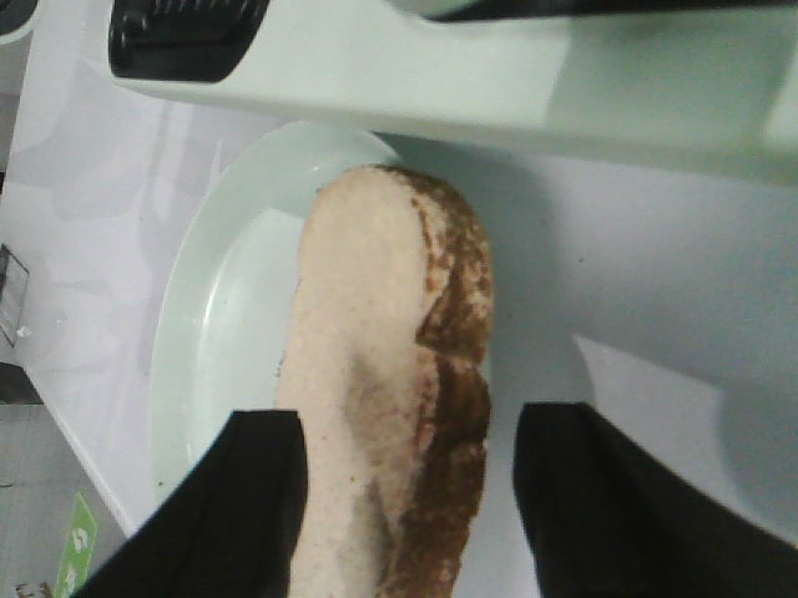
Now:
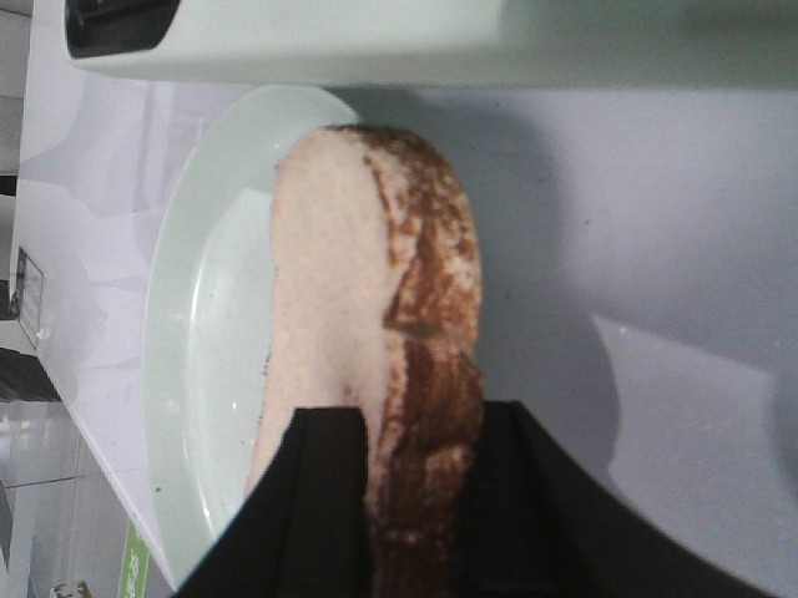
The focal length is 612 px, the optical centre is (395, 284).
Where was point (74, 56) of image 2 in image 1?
[116, 75]
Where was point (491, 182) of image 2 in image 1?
[499, 221]
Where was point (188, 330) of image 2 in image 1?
[196, 333]
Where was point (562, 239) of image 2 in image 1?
[558, 273]
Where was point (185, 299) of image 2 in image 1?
[195, 304]
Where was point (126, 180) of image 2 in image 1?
[133, 188]
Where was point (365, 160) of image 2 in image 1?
[413, 201]
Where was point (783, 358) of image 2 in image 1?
[729, 375]
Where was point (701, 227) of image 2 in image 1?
[671, 270]
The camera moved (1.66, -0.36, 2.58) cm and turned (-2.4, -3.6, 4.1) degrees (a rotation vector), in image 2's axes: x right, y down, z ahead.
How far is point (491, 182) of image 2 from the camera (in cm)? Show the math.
Same point in image 1: (499, 221)
Lens distortion: small
Corrected for the turn = (499, 221) rotated by (2.4, 3.6, -4.1) degrees = (534, 185)
Parallax in x = 534 - 491 = 43 px
Pixels from centre = 534 - 395 = 139 px
Depth = (focal length * move right - pixels from centre * move ahead) / parallax = (612 * 1.66 - 139 * 2.58) / 43 = (1015.92 - 358.62) / 43 = 657.3 / 43 = 15.3 cm
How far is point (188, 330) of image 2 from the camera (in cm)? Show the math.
Same point in image 1: (196, 333)
Lens distortion: small
Corrected for the turn = (196, 333) rotated by (2.4, 3.6, -4.1) degrees = (241, 319)
Parallax in x = 241 - 188 = 53 px
Pixels from centre = 241 - 395 = -154 px
Depth = (focal length * move right - pixels from centre * move ahead) / parallax = (612 * 1.66 - (-154) * 2.58) / 53 = (1015.92 - (-397.32)) / 53 = 1413.24 / 53 = 26.7 cm
